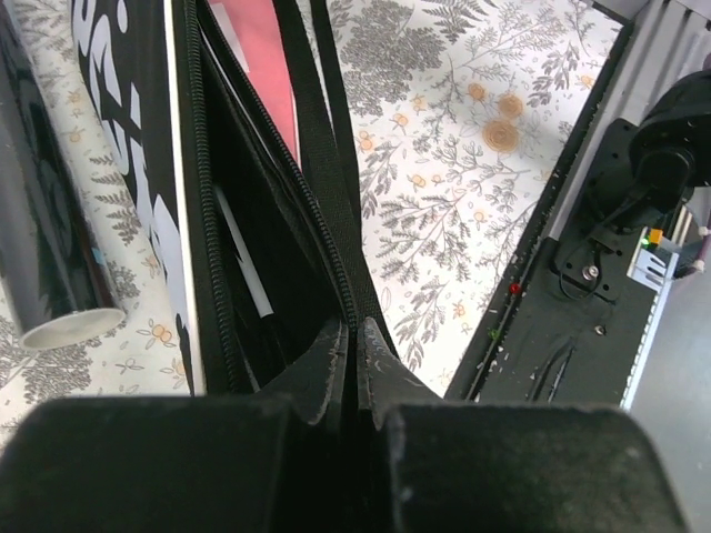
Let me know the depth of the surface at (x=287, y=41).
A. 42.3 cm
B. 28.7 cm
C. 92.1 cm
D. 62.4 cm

A.

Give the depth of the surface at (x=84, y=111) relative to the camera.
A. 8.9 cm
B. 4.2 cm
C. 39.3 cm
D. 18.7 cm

C.

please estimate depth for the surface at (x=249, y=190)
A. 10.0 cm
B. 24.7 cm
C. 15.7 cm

C.

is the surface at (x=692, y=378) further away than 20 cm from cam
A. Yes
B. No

A.

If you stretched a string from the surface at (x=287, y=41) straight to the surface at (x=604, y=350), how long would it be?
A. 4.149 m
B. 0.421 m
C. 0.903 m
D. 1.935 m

B.

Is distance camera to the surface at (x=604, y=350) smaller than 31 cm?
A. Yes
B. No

B.

